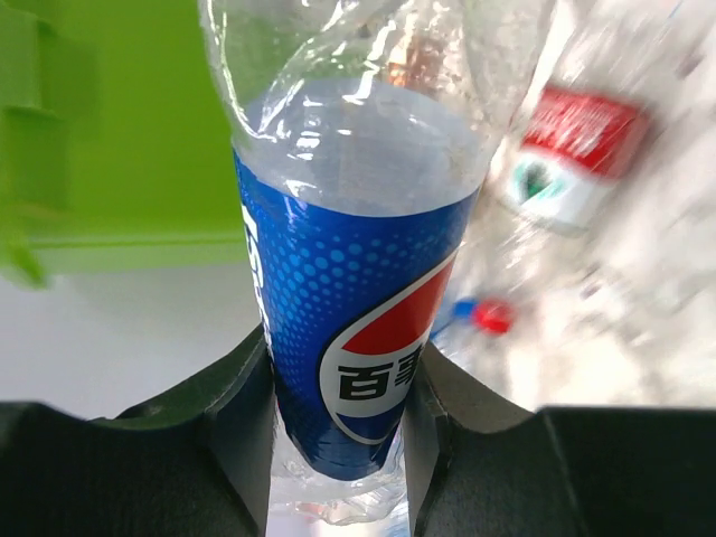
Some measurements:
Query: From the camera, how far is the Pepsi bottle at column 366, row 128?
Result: Close to 5.9 cm.
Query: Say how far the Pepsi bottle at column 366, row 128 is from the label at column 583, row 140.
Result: It comes to 25.6 cm.
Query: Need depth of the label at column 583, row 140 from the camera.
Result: 26.7 cm, roughly.
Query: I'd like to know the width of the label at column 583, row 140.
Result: It's about 6.6 cm across.
